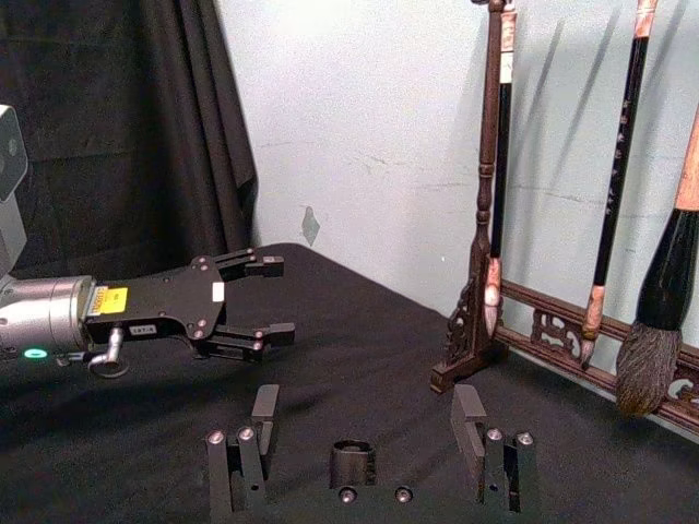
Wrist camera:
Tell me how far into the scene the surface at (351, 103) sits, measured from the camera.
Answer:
I'd say 0.587 m.
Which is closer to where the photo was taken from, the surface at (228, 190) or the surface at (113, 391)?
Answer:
The closer one is the surface at (113, 391).
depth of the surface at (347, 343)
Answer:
Its depth is about 0.488 m.
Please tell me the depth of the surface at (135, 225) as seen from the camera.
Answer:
The depth is 0.847 m.
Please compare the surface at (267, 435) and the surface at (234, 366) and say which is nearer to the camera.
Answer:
Pretty sure it's the surface at (267, 435).
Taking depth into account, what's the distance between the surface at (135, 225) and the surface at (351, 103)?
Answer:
It's about 0.517 m.
